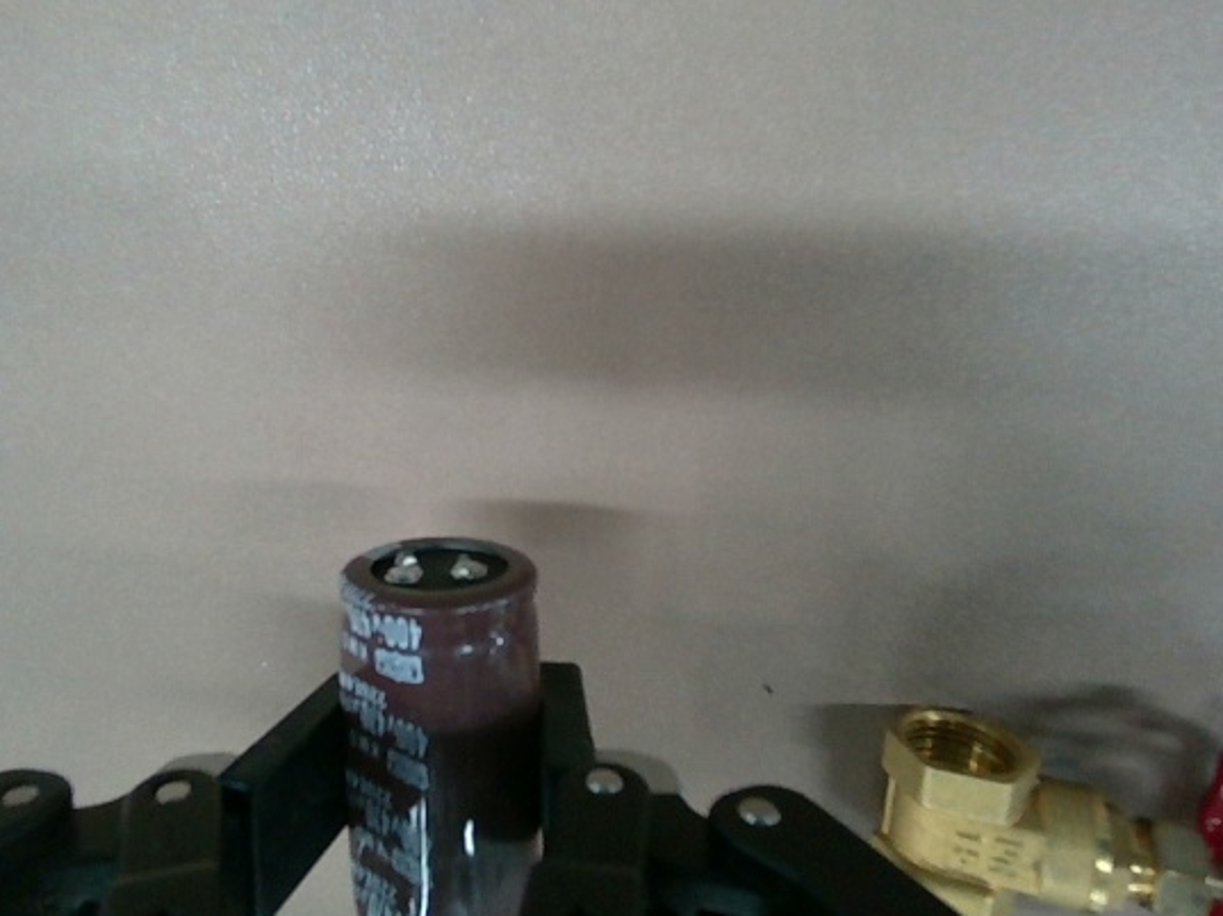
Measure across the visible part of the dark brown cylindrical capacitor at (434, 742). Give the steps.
Physical span ~ 2.7 cm
Edges: (349, 742), (536, 742)
Span in pixels = 536 - 349 = 187 px
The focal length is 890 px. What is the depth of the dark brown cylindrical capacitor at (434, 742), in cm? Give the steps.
Depth = focal length * physical span / span in pixels = 890 * 2.7 / 187 = 12.9 cm
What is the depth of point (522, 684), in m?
0.129
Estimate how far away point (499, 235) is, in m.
0.171
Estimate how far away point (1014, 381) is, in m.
0.167
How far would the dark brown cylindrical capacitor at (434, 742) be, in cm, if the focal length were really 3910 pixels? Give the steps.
Depth = focal length * physical span / span in pixels = 3910 * 2.7 / 187 = 56.5 cm
